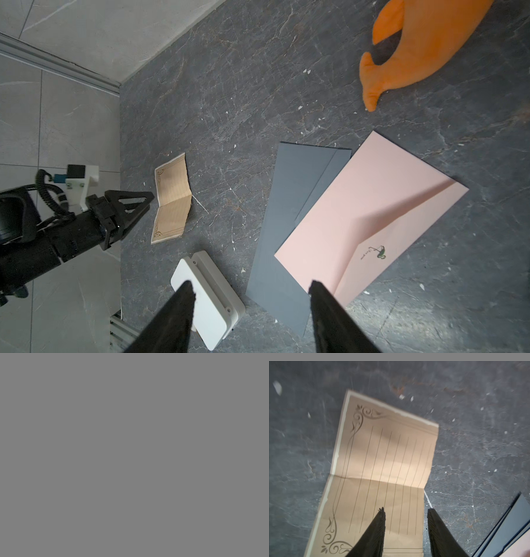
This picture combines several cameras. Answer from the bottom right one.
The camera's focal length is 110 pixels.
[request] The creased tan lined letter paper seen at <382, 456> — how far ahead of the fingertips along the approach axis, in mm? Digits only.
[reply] 67
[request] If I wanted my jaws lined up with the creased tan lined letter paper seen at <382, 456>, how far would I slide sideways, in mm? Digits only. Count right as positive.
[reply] -32
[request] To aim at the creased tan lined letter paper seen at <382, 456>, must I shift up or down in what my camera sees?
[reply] up
